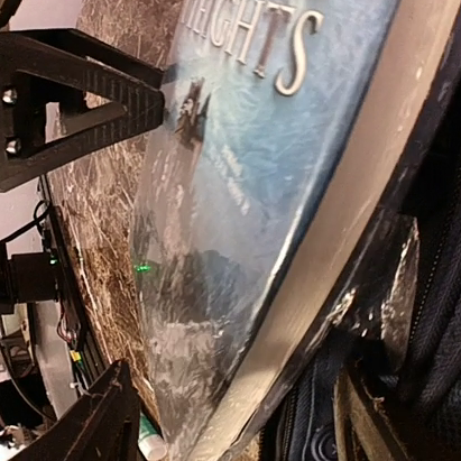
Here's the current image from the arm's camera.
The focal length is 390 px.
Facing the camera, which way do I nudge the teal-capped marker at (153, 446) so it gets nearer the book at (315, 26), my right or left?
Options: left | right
left
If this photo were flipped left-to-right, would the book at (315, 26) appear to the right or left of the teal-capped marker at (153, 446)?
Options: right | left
left
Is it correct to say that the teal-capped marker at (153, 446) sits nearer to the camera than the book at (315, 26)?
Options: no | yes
no
